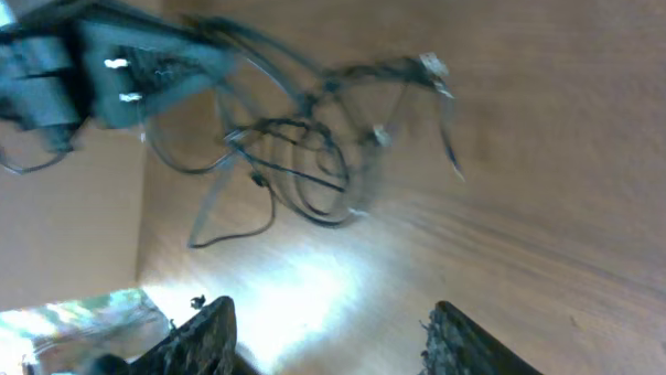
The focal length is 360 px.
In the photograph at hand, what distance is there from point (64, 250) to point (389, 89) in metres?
0.832

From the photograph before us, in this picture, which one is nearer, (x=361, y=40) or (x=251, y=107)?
(x=361, y=40)

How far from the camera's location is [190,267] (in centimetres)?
72.8

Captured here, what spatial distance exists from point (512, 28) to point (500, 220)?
169 millimetres

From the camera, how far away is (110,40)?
19.1 centimetres

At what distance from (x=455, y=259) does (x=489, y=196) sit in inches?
2.70

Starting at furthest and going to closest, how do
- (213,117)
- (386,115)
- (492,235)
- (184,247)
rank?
(184,247) > (213,117) > (386,115) > (492,235)

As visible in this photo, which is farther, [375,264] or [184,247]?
[184,247]

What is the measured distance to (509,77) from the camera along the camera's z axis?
0.310 meters

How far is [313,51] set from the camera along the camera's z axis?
0.483 metres

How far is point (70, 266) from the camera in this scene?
0.827 meters

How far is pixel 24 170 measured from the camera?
734mm

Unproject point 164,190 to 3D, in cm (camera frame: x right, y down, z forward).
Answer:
(-38.3, 0.6, 81.8)

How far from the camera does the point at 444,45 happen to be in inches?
13.88

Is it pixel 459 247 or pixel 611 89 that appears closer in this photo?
pixel 611 89

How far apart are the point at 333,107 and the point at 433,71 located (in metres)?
0.141

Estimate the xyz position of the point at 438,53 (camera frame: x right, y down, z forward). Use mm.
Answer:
(106, -135, 357)

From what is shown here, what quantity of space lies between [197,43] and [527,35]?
26.5 cm

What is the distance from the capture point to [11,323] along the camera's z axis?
204.4cm

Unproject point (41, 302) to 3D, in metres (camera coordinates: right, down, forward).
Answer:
(-0.653, 0.258, 0.803)

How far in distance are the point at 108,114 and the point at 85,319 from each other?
2.619 metres

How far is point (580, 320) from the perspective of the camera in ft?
0.896

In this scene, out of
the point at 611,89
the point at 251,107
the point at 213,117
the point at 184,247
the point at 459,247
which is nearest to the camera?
the point at 611,89
